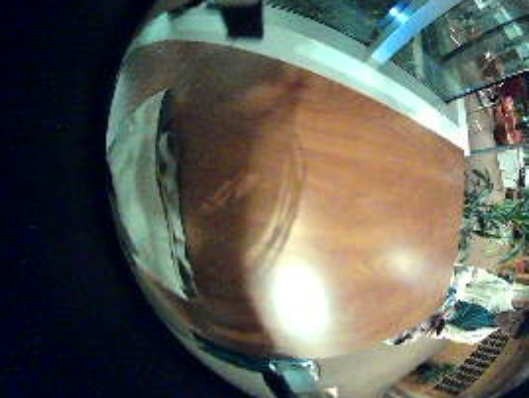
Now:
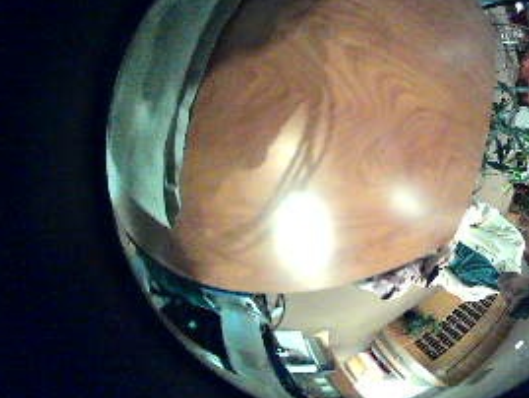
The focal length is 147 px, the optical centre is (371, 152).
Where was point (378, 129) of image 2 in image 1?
[397, 282]
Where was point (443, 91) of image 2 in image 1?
[427, 247]
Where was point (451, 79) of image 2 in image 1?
[431, 238]
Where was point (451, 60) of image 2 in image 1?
[432, 226]
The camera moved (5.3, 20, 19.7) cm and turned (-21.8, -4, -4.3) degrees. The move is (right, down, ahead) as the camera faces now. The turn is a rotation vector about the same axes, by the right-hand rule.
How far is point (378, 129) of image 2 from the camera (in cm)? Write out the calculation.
Match in image 1: (397, 282)
Lens distortion: too large to triangulate
Depth by eye ~ 14.5 cm
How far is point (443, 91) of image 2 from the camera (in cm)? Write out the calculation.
Match in image 1: (427, 247)
Lens distortion: too large to triangulate
Depth by eye ~ 18.1 cm
